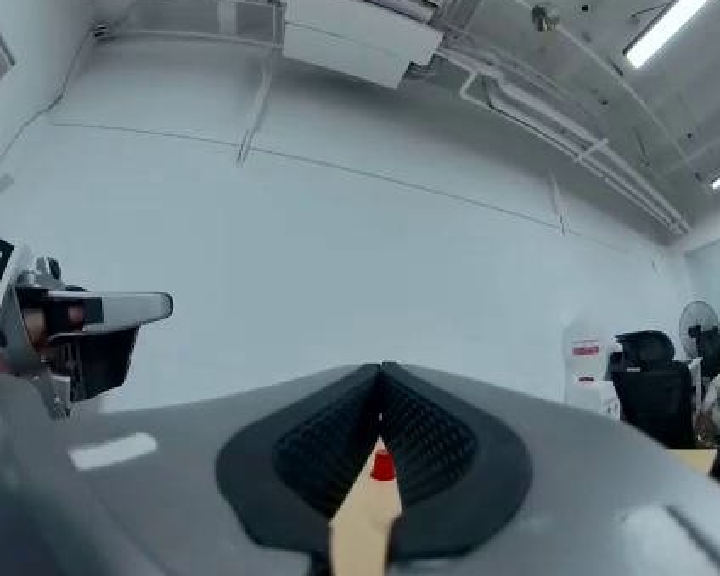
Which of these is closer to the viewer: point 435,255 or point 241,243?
point 241,243
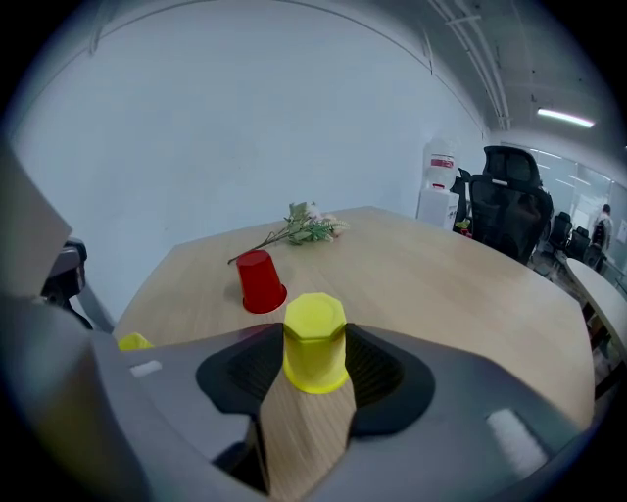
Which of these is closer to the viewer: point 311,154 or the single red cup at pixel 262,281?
single red cup at pixel 262,281
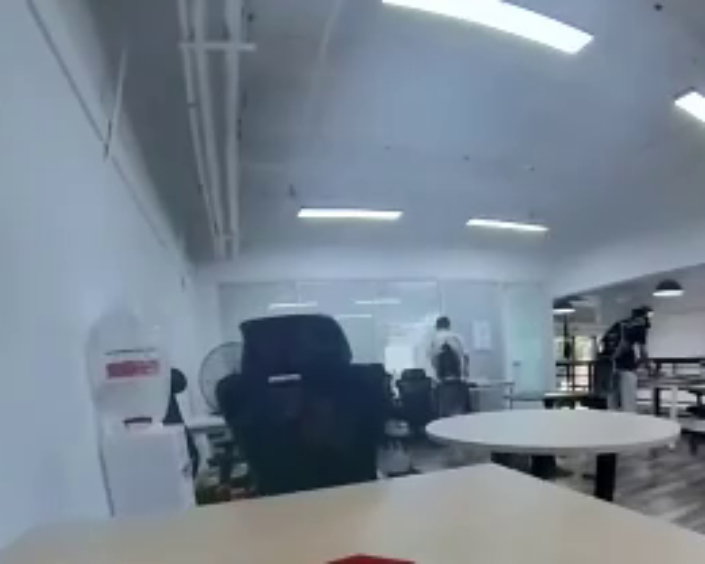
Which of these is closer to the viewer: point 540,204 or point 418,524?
point 418,524
